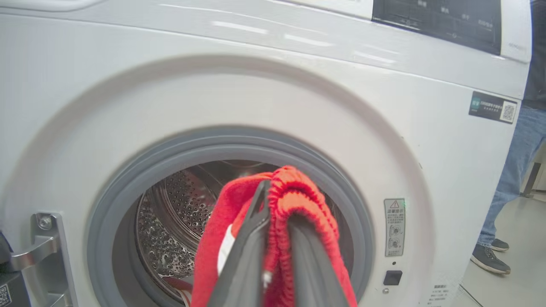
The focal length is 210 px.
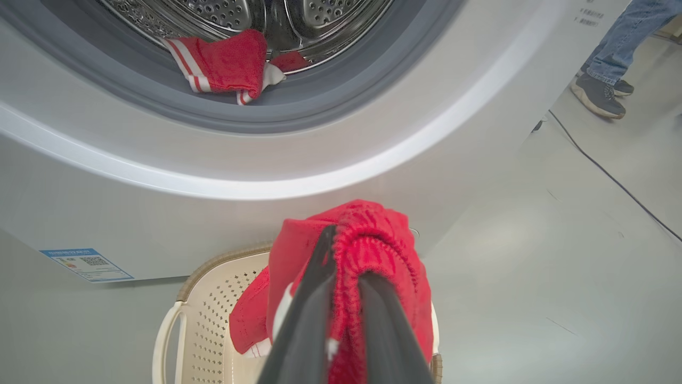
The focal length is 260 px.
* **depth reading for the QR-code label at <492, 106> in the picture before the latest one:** 20.4 cm
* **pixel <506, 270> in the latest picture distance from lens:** 57.8 cm
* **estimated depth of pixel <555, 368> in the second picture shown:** 47.5 cm
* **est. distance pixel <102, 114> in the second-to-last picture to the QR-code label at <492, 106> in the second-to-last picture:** 37.2 cm
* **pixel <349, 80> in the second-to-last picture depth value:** 18.5 cm
